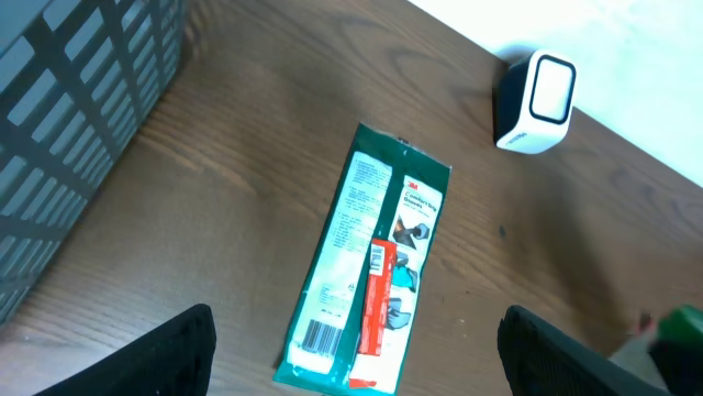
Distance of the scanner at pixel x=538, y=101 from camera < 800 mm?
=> yes
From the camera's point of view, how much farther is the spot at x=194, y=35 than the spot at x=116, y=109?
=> 135 mm
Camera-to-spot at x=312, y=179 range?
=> 411 mm
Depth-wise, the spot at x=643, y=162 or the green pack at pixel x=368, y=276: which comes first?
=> the green pack at pixel x=368, y=276
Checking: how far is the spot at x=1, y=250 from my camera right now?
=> 206 mm
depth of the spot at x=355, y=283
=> 389 mm
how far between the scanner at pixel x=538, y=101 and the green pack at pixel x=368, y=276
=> 321 mm
